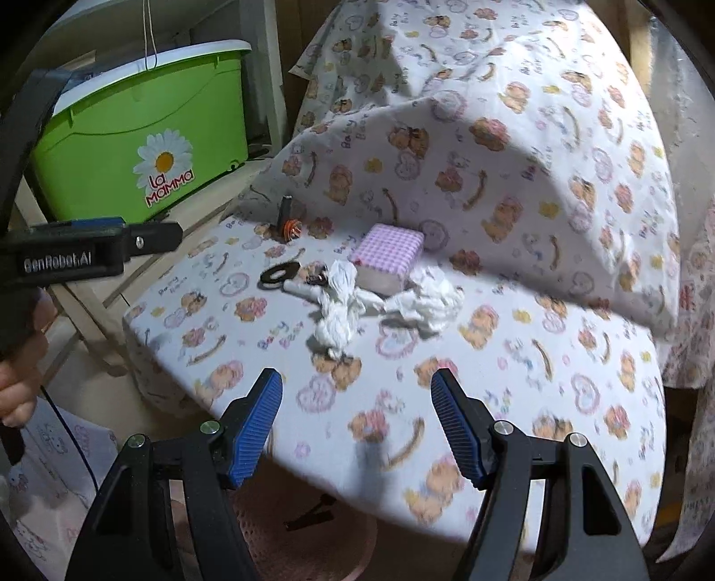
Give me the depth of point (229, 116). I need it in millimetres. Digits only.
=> 385
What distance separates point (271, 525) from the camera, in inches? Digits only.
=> 15.3
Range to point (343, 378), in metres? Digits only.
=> 0.184
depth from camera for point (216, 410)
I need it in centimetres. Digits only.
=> 16.7
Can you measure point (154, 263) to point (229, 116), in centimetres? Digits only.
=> 29.9
